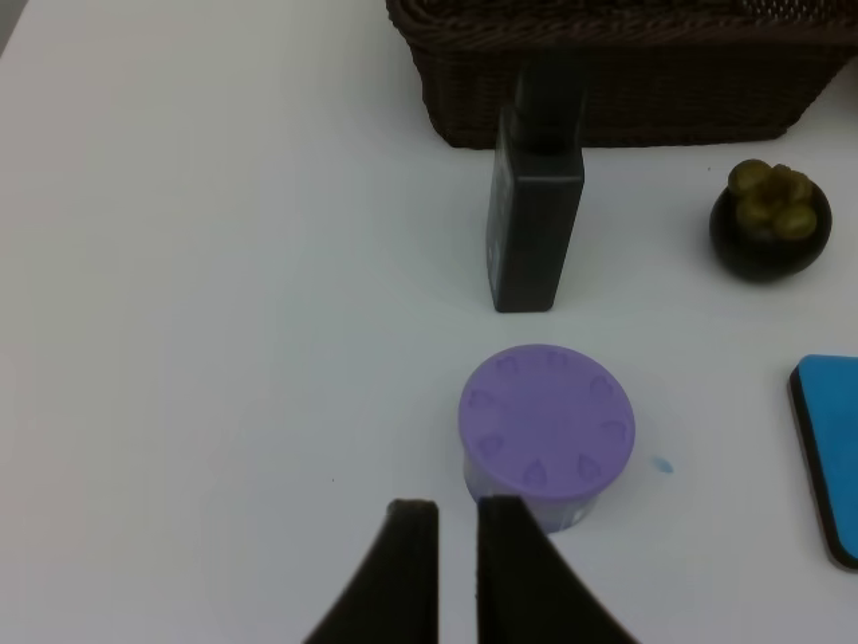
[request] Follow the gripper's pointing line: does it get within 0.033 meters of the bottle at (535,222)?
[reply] no
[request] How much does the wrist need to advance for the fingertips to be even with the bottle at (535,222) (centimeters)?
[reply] 27.4 centimeters
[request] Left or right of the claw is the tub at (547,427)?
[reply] right
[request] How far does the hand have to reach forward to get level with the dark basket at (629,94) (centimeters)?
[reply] 39.4 centimeters
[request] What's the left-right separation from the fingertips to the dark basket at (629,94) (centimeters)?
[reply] right 11.2 centimeters
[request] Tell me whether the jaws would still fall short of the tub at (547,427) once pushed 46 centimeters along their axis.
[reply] no
